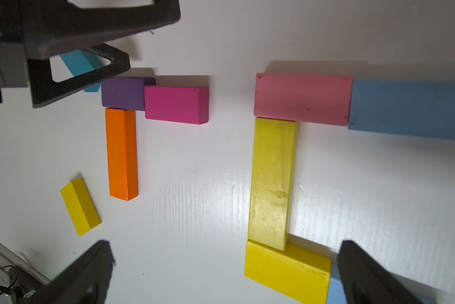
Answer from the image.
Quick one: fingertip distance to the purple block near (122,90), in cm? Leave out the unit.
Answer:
17.3
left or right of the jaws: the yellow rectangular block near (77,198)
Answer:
left
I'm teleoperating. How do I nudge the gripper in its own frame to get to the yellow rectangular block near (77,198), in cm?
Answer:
left 17.0, then down 9.7, then forward 14.0
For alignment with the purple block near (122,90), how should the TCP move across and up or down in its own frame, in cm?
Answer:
left 9.4, then up 2.4
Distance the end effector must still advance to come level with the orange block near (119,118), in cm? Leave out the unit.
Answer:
13.9
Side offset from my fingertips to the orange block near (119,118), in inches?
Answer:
left 3.9
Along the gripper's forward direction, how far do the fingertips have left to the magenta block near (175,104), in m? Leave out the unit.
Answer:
0.112
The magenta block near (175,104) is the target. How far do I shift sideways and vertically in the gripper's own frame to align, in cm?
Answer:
left 3.7, then up 2.3
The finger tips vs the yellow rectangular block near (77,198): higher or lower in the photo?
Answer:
lower
